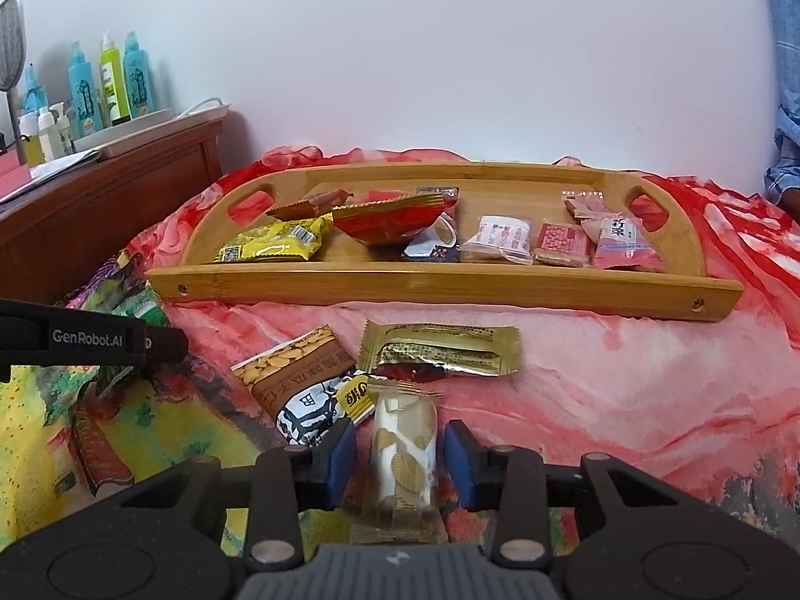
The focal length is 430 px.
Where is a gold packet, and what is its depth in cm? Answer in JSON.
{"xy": [439, 350], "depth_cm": 20.1}
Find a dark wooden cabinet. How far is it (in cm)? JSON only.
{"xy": [118, 190], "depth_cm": 45.1}
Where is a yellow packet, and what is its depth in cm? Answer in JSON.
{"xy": [276, 241], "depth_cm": 27.0}
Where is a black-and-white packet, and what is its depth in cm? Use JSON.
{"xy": [313, 413], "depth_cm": 17.0}
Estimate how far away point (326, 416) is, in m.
0.164
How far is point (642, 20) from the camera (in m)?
0.452
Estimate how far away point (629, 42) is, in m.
0.480
